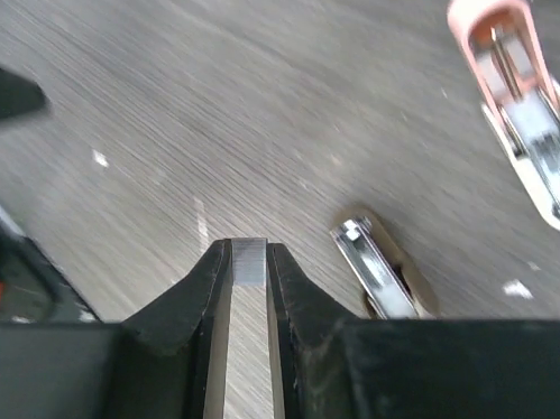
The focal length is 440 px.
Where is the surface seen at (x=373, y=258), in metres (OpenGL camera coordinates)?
(0.045, -0.024, -0.220)

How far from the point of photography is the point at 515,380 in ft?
0.108

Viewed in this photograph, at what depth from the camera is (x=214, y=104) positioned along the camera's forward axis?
277 mm

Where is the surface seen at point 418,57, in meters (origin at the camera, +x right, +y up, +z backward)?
(0.069, 0.076, -0.221)

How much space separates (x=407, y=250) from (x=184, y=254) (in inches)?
5.61

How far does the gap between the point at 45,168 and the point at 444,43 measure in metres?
0.311

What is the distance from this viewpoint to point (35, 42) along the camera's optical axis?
35.8 centimetres

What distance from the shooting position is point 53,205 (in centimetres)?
35.0

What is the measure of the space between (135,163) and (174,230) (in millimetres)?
59

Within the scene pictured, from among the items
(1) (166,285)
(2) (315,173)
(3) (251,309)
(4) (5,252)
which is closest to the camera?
(2) (315,173)

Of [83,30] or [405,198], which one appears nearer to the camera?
[405,198]

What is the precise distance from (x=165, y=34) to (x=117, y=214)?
0.132 metres

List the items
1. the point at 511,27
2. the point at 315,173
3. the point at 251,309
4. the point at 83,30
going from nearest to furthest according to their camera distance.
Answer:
the point at 511,27 → the point at 315,173 → the point at 251,309 → the point at 83,30

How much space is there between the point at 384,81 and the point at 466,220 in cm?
8.1

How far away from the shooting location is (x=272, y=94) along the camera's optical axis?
0.848ft

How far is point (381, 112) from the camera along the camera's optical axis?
23.0cm

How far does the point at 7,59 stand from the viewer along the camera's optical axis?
37.7cm

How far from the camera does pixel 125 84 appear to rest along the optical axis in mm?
312

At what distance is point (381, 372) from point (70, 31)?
1.258 ft

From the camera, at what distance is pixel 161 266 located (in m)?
0.299

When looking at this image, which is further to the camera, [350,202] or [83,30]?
[83,30]

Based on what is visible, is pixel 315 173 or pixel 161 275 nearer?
pixel 315 173

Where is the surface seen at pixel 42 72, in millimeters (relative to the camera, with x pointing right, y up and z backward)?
(-200, 115, -354)
